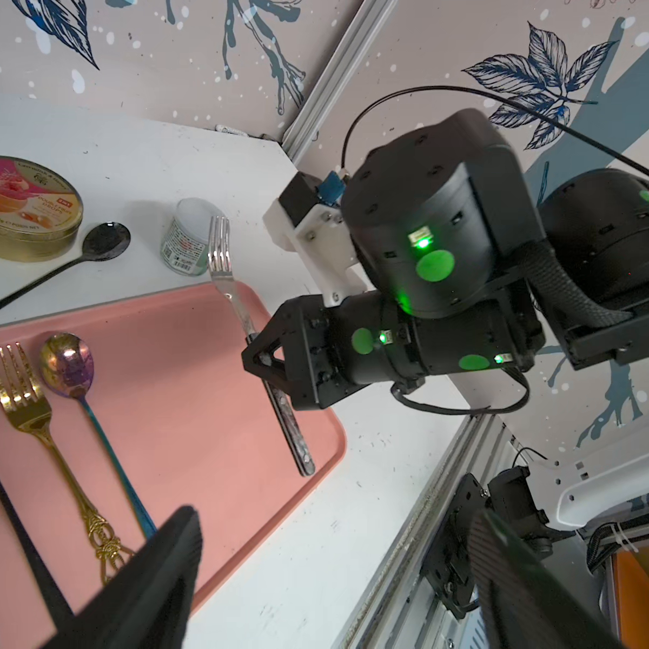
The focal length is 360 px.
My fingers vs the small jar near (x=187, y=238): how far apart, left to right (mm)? Left 178 mm
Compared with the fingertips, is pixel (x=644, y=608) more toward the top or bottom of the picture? Bottom
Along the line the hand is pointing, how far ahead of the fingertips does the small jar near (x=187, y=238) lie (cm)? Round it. About 36 cm
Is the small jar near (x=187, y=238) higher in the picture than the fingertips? Yes
